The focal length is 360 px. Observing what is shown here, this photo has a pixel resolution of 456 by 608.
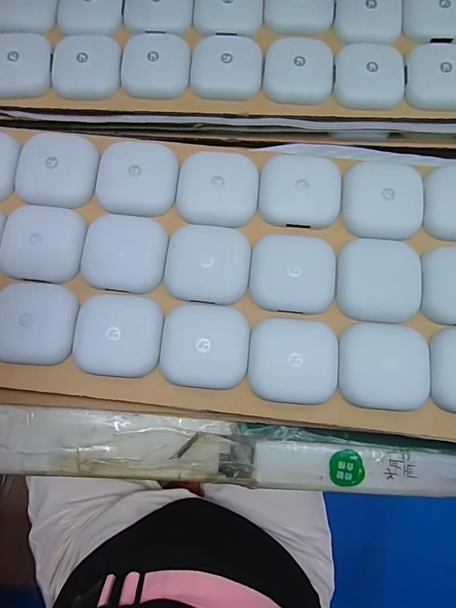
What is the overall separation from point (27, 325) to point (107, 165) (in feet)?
0.480

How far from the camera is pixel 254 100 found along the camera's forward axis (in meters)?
0.336

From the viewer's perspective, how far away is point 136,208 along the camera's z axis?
0.973 ft

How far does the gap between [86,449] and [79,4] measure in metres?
0.427

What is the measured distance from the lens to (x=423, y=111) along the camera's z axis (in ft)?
1.076

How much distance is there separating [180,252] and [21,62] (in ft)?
0.806

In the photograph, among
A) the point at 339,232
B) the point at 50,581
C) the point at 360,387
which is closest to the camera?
the point at 360,387

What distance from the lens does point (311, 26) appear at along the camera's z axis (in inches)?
13.57

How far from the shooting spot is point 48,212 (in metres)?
0.297

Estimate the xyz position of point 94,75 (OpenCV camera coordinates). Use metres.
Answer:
(-0.125, -0.214, 0.333)

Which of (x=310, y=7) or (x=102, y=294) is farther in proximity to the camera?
(x=310, y=7)

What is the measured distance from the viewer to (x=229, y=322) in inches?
11.06

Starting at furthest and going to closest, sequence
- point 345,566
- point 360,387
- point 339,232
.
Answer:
point 345,566 → point 339,232 → point 360,387

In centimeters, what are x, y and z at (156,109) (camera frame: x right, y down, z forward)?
(-6.9, -18.8, 34.5)

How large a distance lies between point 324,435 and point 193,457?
12.3 centimetres

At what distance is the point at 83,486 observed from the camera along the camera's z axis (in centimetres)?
49.0

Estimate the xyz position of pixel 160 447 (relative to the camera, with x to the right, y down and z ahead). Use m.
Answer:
(-0.062, 0.132, 0.326)

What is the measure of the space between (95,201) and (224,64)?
0.178m

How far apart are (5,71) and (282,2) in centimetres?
27.2

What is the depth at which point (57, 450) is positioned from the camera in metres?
0.331

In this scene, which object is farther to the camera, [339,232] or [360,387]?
[339,232]

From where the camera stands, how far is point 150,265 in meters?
0.289

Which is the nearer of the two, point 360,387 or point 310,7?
point 360,387
